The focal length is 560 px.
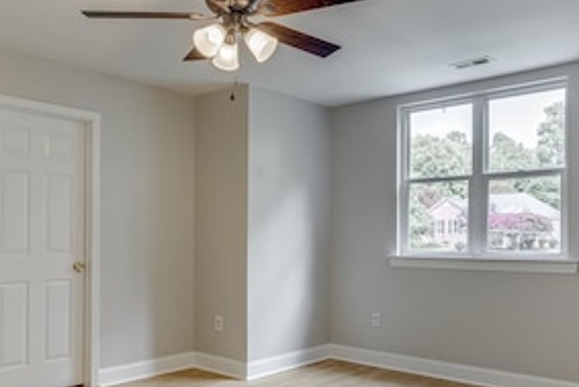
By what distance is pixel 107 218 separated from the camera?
4500 mm

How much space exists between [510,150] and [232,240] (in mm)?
2374

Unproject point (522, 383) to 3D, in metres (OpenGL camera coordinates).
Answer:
(1.78, -1.47, -4.23)

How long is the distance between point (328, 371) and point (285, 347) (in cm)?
44

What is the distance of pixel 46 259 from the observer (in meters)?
4.17

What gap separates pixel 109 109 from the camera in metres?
4.56

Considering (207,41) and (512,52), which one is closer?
(207,41)

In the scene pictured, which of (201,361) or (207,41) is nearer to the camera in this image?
(207,41)

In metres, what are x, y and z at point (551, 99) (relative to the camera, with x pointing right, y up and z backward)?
(1.98, 0.69, -4.36)

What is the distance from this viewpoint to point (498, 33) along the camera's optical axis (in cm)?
364

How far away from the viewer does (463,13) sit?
3323 mm

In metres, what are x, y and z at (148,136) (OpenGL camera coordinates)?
(-1.20, 0.46, -4.83)

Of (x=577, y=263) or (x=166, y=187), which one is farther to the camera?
(x=166, y=187)

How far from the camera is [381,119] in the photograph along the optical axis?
5257 mm

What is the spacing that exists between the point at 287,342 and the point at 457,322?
148 centimetres

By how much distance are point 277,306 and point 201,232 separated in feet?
3.14

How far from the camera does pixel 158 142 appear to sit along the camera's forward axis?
491 centimetres

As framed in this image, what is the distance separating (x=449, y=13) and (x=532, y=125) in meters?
1.55

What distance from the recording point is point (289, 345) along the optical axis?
5.01 m

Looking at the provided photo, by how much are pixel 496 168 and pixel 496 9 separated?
163 cm

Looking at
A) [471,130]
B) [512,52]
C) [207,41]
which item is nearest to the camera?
[207,41]

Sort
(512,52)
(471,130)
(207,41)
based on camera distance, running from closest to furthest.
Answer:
1. (207,41)
2. (512,52)
3. (471,130)

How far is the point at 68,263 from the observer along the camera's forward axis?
4.32 meters
